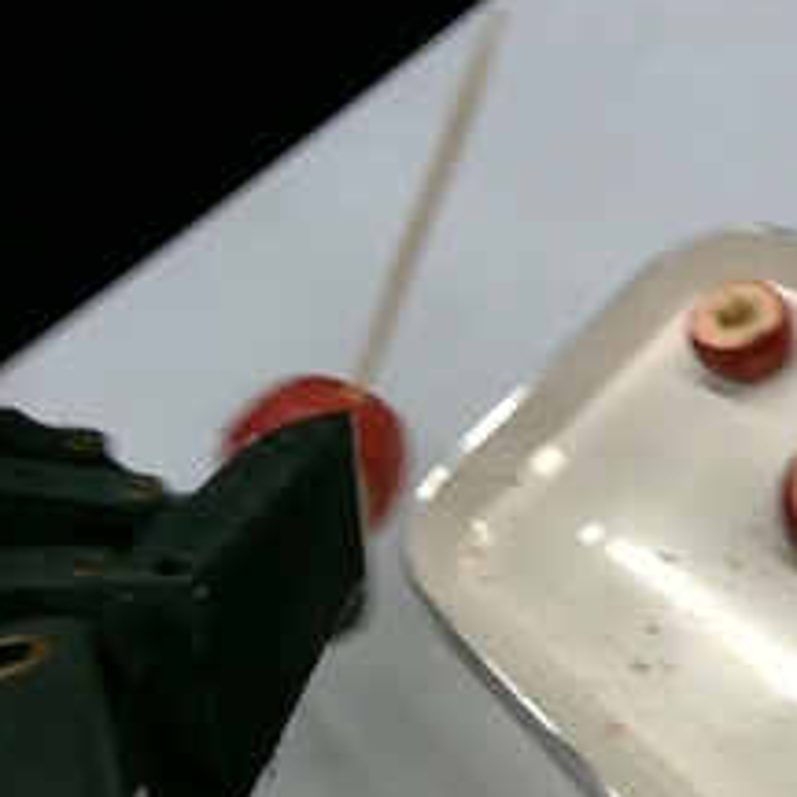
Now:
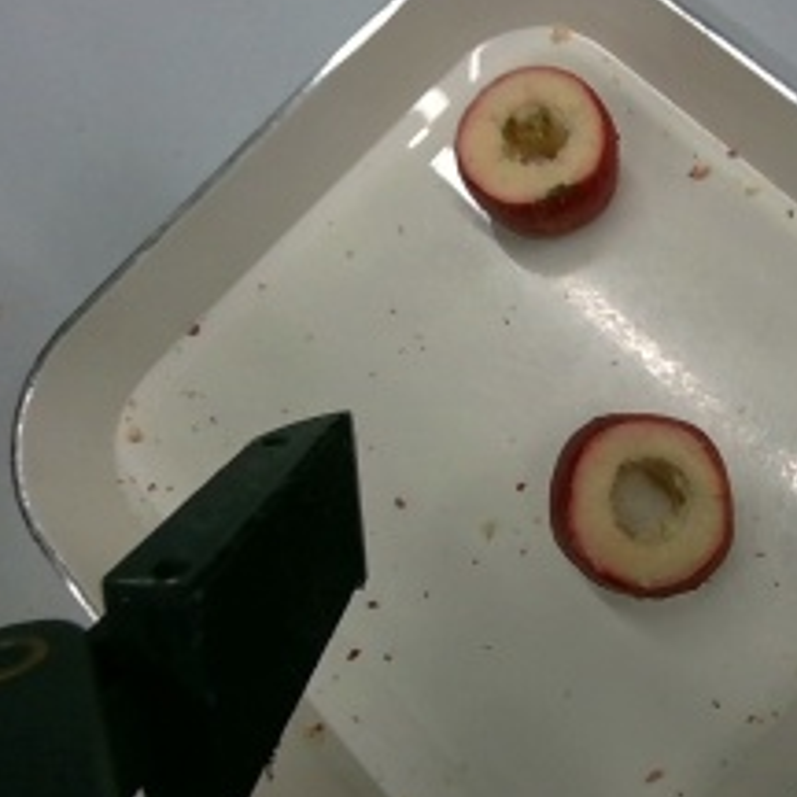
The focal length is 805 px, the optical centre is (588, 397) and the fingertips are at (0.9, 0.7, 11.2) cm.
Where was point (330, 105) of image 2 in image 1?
[600, 342]
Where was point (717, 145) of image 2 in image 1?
out of view
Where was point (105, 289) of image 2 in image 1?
[452, 463]
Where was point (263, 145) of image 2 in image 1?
[553, 371]
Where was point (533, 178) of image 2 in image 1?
[738, 333]
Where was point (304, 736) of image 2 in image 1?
[600, 733]
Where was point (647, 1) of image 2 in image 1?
[796, 245]
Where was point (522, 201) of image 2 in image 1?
[733, 347]
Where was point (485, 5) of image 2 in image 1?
[700, 272]
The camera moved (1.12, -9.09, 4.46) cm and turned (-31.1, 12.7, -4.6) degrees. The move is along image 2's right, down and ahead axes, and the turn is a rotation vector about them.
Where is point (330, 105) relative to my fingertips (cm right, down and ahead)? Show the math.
Same point in image 1: (600, 342)
Lens distortion: small
Corrected for the turn = (600, 342) rotated by (31.1, -12.7, 4.6) degrees = (423, -183)
Shift in y = -183 - 105 = -288 px
Pixels from centre = -183 - 397 = -580 px
Depth = (focal length * move down - pixels from centre * move ahead) / shift = (805 * (-9.09) - (-580) * 4.46) / (-288) = (-7317.45 - (-2586.8)) / (-288) = -4730.65 / (-288) = 16.4 cm
Right of the camera = (x - centre x) * depth / focal length = (330 - 588) * 16.4 / 805 = -5.3 cm
Down from the camera = (y - centre y) * depth / focal length = (105 - 397) * 16.4 / 805 = -5.9 cm
From the fingertips = (right, down, depth) - fingertips = (-5.3, -5.9, 16.4) - (0.9, 0.7, 11.2) = (-6.2, -6.6, 5.2) cm
Between the fingers? no
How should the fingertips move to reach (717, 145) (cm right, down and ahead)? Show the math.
Same point in image 1: out of view, so can't triangulate
Depth by eye ≈ 15.6 cm
Right of the camera = (x - centre x) * depth / focal length = (717 - 588) * 15.6 / 805 = 2.5 cm
Down from the camera = (y - centre y) * depth / focal length = (145 - 397) * 15.6 / 805 = -4.9 cm
From the fingertips = (right, down, depth) - fingertips = (2.5, -4.9, 15.6) - (0.9, 0.7, 11.2) = (1.6, -5.6, 4.4) cm
Between the fingers? no
